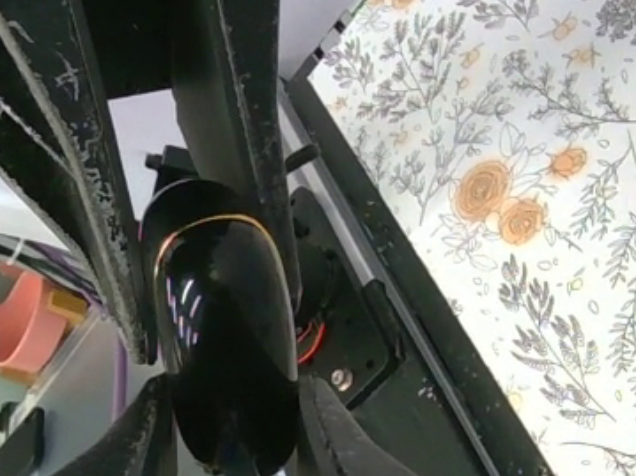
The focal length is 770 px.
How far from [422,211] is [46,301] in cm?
49.5

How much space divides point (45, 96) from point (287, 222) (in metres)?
0.05

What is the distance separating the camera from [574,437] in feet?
1.18

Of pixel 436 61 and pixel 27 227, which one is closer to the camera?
pixel 27 227

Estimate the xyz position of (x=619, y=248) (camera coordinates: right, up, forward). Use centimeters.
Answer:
(14.4, -0.6, 38.7)

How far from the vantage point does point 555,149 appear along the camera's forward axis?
0.44m

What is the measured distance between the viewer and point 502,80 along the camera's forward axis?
1.634 ft

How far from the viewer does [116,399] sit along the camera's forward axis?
0.71 meters

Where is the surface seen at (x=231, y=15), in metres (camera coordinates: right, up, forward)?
(-0.017, 0.041, 0.146)

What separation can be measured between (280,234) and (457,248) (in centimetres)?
32.6

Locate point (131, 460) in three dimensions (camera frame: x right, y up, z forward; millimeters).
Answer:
(-24, -29, 94)

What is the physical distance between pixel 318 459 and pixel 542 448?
0.30 metres

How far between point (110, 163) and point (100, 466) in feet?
0.20

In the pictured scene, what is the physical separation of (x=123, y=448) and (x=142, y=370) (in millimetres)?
620

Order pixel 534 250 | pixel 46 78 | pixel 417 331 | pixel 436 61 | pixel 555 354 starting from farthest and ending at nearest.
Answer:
pixel 436 61, pixel 417 331, pixel 534 250, pixel 555 354, pixel 46 78

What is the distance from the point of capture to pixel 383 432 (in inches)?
17.63

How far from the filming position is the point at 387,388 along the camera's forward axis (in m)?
0.46

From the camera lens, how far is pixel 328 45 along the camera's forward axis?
27.61 inches

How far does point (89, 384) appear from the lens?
0.78 meters

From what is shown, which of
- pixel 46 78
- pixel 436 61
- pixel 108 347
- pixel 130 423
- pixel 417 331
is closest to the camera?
pixel 130 423

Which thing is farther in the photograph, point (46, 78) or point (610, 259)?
point (610, 259)

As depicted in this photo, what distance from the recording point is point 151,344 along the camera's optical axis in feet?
0.47

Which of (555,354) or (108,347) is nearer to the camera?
(555,354)
